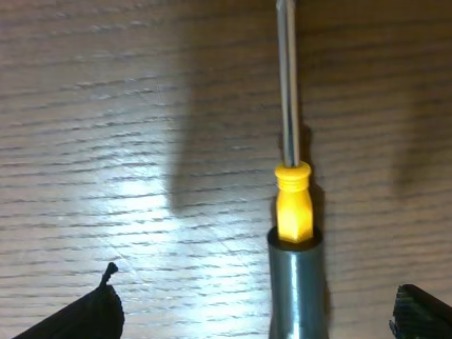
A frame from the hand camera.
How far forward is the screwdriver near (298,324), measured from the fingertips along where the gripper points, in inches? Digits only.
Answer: 0.6
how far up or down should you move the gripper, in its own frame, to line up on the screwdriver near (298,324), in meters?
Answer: 0.020 down
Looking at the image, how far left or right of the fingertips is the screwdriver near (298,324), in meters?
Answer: 0.015 right
